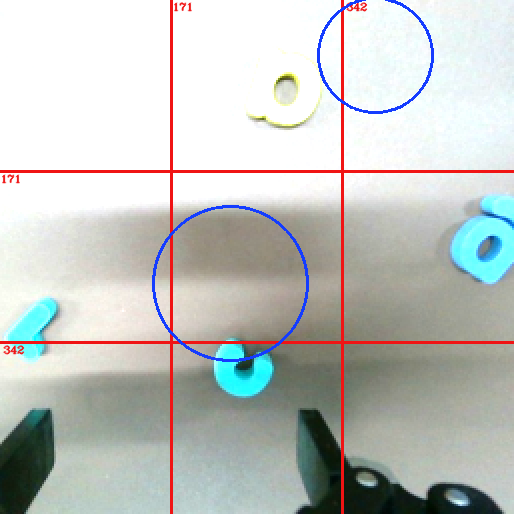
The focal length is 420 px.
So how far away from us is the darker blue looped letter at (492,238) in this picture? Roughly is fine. 0.17 meters
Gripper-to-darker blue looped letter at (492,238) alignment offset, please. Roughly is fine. right 0.13 meters, up 0.07 meters
